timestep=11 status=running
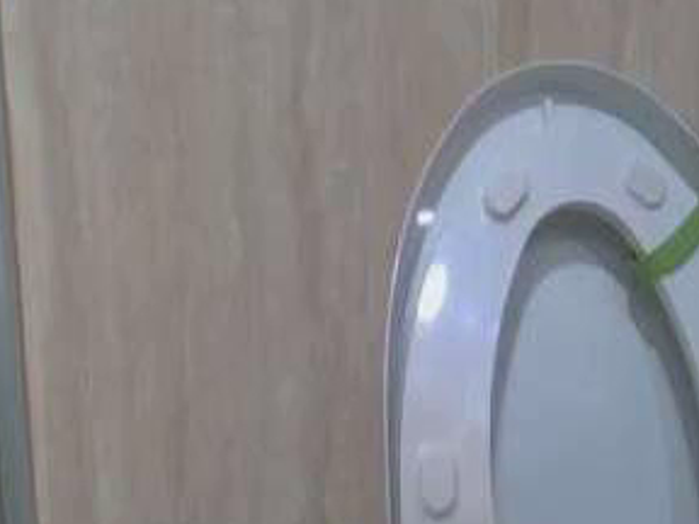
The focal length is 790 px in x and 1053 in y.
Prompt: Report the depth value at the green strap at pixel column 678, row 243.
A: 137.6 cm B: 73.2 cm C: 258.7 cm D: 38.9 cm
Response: B: 73.2 cm

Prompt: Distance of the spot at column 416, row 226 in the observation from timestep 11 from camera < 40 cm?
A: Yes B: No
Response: B: No

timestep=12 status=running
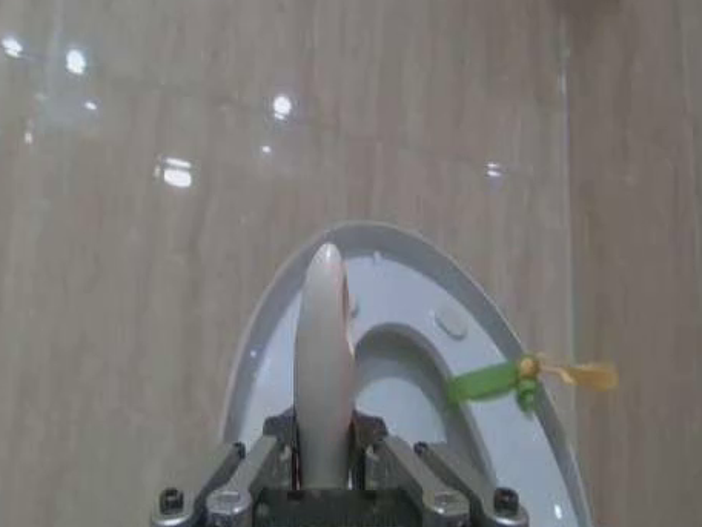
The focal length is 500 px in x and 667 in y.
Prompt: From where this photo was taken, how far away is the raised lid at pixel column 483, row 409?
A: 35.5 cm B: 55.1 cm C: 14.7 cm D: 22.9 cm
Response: B: 55.1 cm

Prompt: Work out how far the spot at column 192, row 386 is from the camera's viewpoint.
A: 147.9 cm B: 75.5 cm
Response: B: 75.5 cm

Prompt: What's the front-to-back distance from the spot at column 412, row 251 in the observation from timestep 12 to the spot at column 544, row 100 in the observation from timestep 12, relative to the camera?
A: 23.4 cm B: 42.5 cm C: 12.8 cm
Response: B: 42.5 cm

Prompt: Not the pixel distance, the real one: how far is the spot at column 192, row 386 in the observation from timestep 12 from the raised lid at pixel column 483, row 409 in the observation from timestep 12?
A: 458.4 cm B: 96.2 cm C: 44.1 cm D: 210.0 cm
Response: C: 44.1 cm

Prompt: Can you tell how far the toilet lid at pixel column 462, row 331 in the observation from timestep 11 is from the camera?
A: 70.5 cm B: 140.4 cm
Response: A: 70.5 cm

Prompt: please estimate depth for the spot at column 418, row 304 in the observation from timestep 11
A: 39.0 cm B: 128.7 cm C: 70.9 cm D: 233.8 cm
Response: C: 70.9 cm

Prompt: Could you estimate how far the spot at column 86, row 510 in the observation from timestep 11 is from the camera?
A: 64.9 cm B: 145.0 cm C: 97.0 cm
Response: C: 97.0 cm

